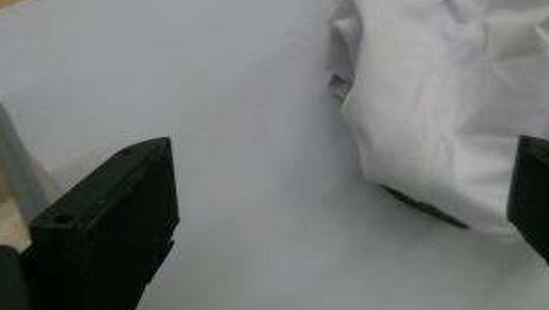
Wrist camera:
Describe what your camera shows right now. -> Two black gripper fingers frame a pale, smooth surface with a crumpled white cloth on it, and something dark peeks out from under the cloth's lower edge.
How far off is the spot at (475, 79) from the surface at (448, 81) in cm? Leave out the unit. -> 1.2
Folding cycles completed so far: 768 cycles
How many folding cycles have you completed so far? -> I have completed 768 folding cycles so far.
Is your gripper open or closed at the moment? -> My gripper is open.
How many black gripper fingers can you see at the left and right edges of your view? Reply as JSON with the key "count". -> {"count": 2}
